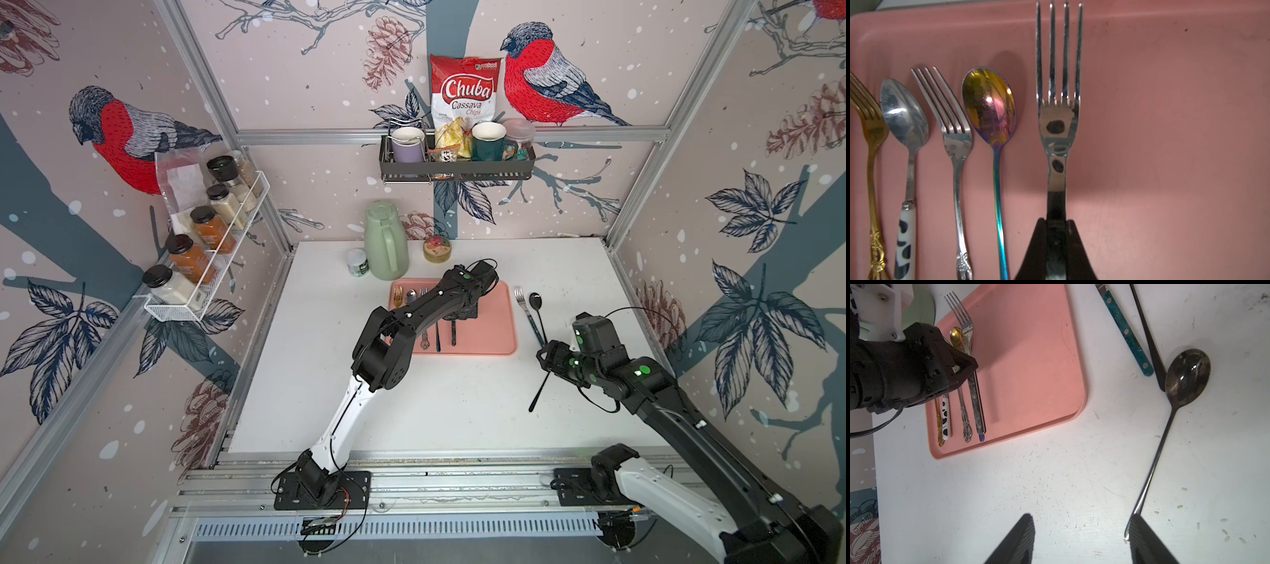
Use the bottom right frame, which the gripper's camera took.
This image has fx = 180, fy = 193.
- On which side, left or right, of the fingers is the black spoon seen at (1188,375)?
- Right
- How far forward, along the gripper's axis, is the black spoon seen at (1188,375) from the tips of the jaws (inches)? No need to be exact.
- 5 inches
